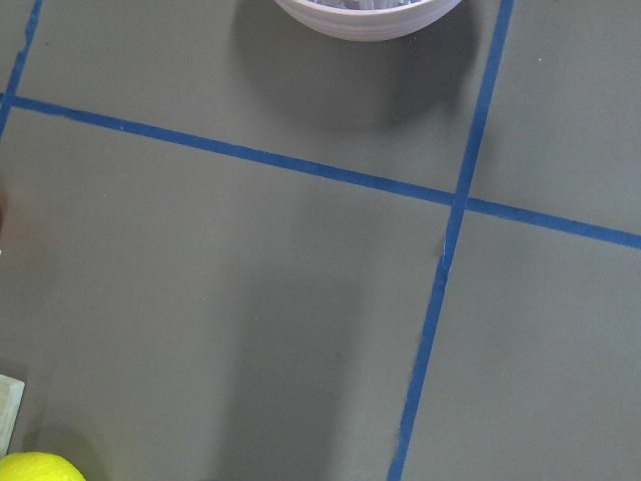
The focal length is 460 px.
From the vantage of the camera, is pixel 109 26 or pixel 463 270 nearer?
pixel 463 270

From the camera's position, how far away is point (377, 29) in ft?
1.02

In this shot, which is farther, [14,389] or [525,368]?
[14,389]

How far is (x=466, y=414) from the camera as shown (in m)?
0.35

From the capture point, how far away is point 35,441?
0.38 metres

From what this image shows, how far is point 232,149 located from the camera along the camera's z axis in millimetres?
387

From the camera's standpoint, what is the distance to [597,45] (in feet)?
1.21

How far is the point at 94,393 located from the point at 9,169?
0.21 metres

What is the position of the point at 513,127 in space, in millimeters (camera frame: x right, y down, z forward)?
(152, -88, 367)

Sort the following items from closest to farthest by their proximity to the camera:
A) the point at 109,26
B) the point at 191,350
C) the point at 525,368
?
the point at 525,368, the point at 191,350, the point at 109,26

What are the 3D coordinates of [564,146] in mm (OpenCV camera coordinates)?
(190, -72, 362)

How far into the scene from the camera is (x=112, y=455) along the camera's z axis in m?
0.37

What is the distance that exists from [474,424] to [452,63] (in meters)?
0.28

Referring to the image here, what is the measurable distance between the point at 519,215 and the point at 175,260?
277 mm

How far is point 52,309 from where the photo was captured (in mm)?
389

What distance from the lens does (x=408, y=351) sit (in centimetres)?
35.8

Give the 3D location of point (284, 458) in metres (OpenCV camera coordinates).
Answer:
(-0.029, 0.170, 0.359)

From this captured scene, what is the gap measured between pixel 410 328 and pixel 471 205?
107 millimetres

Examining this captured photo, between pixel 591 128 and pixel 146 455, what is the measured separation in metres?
0.44

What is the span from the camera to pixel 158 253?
0.39 meters

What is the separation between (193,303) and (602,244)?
0.32 metres

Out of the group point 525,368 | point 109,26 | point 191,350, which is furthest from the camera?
point 109,26

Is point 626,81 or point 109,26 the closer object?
point 626,81
